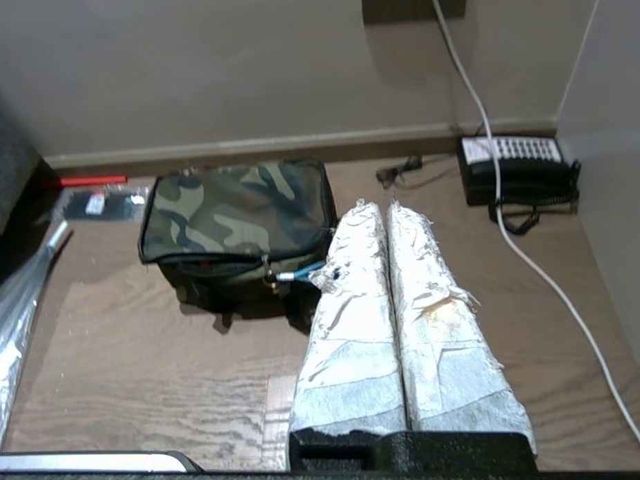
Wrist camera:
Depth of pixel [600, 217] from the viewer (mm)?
That's 764 mm.
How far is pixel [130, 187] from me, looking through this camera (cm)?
Roughly 107.1 cm from the viewpoint.
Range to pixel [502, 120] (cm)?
It's about 92.8 cm away.
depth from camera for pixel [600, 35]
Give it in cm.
Roughly 72.5 cm.
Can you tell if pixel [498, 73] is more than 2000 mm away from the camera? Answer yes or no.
no
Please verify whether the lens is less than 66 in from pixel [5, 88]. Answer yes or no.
yes
